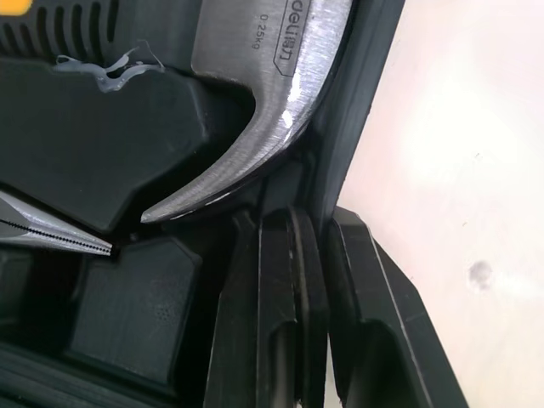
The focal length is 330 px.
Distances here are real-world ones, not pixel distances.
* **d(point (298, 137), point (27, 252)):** 81 millimetres.
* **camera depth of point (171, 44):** 91 millimetres.
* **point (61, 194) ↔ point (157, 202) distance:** 29 millimetres.
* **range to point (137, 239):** 91 millimetres.
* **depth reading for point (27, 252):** 93 millimetres.
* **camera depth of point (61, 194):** 93 millimetres.
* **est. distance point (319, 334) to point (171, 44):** 83 millimetres.
